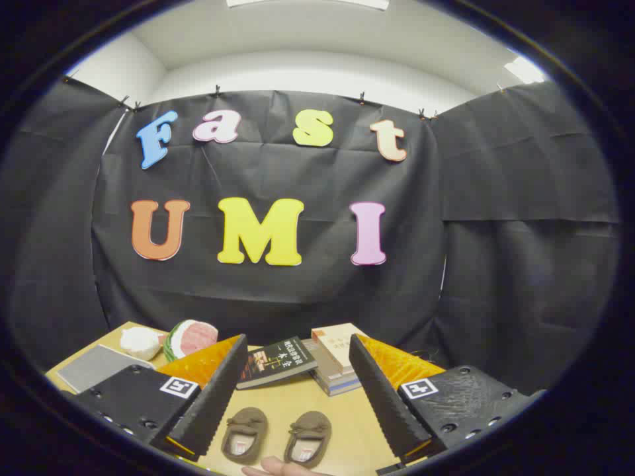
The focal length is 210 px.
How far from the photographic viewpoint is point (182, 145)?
81.0 cm

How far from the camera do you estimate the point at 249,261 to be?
0.838m

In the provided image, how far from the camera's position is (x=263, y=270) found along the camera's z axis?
84.2 centimetres

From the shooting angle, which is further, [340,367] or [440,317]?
[440,317]

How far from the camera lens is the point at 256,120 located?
900 millimetres

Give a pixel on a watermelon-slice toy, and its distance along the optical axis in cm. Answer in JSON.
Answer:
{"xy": [191, 338], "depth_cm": 51.5}

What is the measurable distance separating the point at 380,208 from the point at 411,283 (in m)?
0.429

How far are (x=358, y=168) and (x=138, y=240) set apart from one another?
112.8 centimetres

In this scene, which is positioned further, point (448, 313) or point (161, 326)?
point (448, 313)

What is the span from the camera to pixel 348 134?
0.986 meters

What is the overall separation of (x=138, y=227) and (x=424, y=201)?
1428 mm

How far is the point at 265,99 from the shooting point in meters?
0.919

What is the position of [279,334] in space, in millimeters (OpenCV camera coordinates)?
(-160, 479, 821)

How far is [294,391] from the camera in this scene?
1.484 ft

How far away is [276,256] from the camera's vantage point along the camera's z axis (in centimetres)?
85.6

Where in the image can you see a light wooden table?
(353,437)

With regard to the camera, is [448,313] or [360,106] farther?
[360,106]

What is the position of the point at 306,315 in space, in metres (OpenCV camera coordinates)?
(-0.043, 0.377, 0.848)

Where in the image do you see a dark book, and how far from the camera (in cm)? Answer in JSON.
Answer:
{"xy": [278, 359], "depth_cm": 51.6}

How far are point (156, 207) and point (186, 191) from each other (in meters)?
0.179
